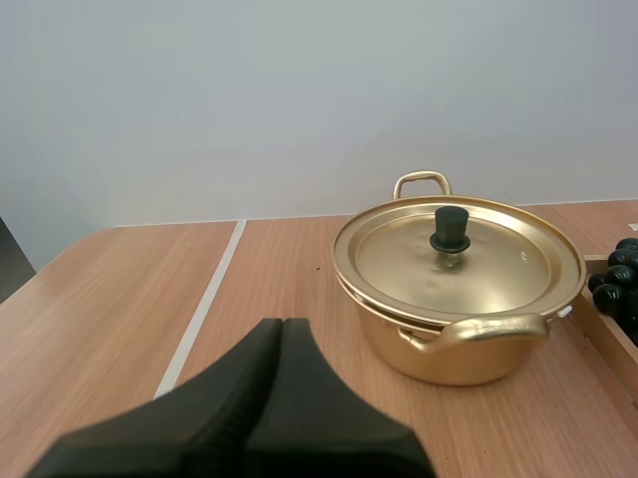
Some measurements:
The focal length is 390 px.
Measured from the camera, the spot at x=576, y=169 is 0.45 m away.
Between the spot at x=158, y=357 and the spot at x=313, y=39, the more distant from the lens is the spot at x=313, y=39.
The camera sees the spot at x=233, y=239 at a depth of 0.46 m.
